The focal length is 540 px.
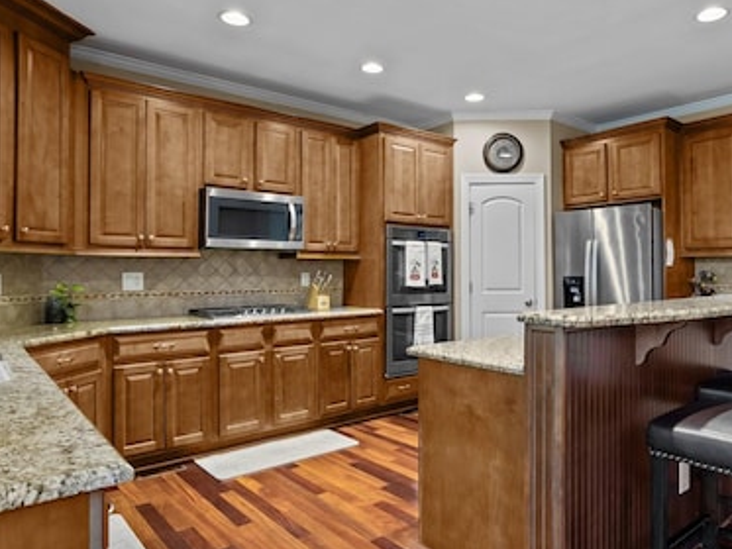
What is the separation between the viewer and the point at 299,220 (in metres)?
4.38

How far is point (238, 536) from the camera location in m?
2.62

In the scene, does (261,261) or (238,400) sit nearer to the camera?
(238,400)

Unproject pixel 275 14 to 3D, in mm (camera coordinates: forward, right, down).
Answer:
(3239, -493, -1498)

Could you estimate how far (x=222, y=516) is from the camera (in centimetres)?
284

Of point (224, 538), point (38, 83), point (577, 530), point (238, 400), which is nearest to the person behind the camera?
point (577, 530)

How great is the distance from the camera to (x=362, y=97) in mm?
4642

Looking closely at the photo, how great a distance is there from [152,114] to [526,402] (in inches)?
127

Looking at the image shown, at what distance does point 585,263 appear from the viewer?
4.56 meters

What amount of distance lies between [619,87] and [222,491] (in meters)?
4.01

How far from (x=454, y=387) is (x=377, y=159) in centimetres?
290

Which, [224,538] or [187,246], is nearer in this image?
[224,538]

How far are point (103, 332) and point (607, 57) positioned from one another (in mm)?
3627

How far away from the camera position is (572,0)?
283 cm

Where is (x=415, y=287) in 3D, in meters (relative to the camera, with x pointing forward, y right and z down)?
(4.66, 0.45, 0.11)

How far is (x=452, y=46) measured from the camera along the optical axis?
3518 mm

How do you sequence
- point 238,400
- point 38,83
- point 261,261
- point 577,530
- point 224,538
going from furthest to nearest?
1. point 261,261
2. point 238,400
3. point 38,83
4. point 224,538
5. point 577,530

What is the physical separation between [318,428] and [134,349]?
1.44m

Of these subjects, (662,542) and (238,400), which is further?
(238,400)

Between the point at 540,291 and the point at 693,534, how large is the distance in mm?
2977

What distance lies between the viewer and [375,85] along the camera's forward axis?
4336mm

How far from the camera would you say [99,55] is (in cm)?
394

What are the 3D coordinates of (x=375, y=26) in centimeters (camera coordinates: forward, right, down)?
(331, 8, -151)
